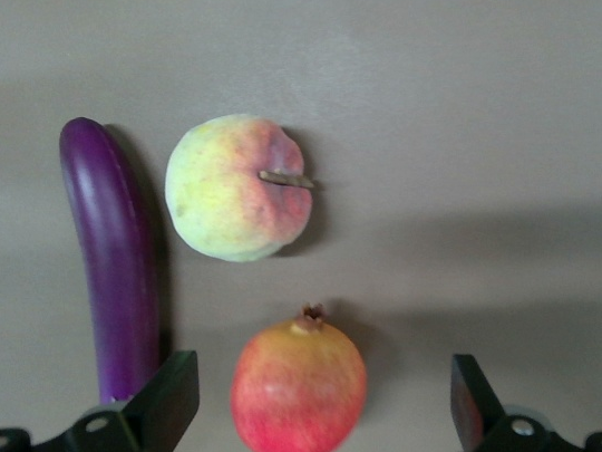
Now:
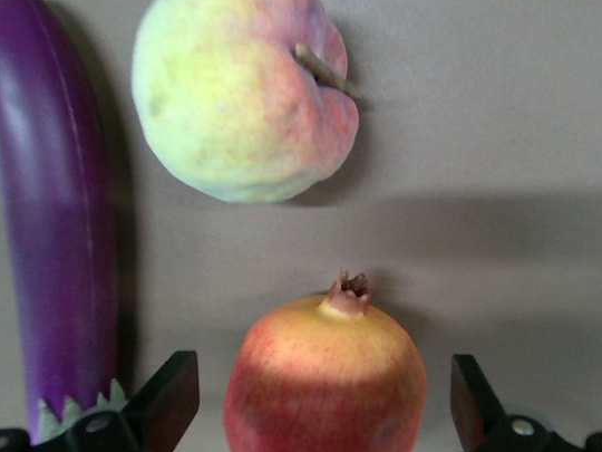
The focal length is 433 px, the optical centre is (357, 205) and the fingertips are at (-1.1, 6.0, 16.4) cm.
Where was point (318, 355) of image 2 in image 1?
[286, 358]
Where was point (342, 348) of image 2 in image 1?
[302, 353]
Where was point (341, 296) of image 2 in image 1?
[303, 319]
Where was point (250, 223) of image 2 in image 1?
[244, 272]
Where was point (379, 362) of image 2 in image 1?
[326, 361]
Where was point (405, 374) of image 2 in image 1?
[344, 369]
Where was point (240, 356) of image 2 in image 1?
[239, 362]
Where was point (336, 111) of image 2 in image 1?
[291, 202]
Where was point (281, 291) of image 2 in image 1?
[270, 317]
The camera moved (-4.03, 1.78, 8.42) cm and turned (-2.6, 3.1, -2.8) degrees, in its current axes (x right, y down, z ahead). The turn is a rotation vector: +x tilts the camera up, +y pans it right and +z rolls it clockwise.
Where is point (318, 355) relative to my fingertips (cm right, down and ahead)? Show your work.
In image 1: (286, 358)
Lens distortion: small
With the camera's turn undone = (286, 358) rotated by (2.6, -3.1, 2.8) degrees = (256, 334)
Shift in x = 256 − 318 = -62 px
Pixels from centre = 256 − 357 = -101 px
Depth = (focal length × move right − pixels from centre × move ahead) ÷ shift = (433 × (-4.03) − (-101) × 8.42) ÷ (-62) = (-1744.99 − (-850.42)) ÷ (-62) = -894.57 ÷ (-62) = 14.4 cm
Right of the camera = (x − centre x) × depth ÷ focal length = (318 − 357) × 14.4 ÷ 433 = -1.3 cm
Down from the camera = (y − centre y) × depth ÷ focal length = (355 − 205) × 14.4 ÷ 433 = 5.0 cm
Offset = (right, down, depth) − fingertips = (-1.3, 5.0, 14.4) − (-1.1, 6.0, 16.4) = (-0.2, -1.0, -2.0) cm
Between the fingers? maybe
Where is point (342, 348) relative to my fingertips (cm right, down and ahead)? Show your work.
In image 1: (302, 353)
Lens distortion: small
With the camera's turn undone = (302, 353) rotated by (2.6, -3.1, 2.8) degrees = (272, 329)
Shift in x = 272 − 342 = -70 px
Pixels from centre = 272 − 357 = -85 px
Depth = (focal length × move right − pixels from centre × move ahead) ÷ shift = (433 × (-4.03) − (-85) × 8.42) ÷ (-70) = (-1744.99 − (-715.7)) ÷ (-70) = -1029.29 ÷ (-70) = 14.7 cm
Right of the camera = (x − centre x) × depth ÷ focal length = (342 − 357) × 14.7 ÷ 433 = -0.5 cm
Down from the camera = (y − centre y) × depth ÷ focal length = (348 − 205) × 14.7 ÷ 433 = 4.9 cm
Offset = (right, down, depth) − fingertips = (-0.5, 4.9, 14.7) − (-1.1, 6.0, 16.4) = (0.6, -1.1, -1.7) cm
Between the fingers? maybe
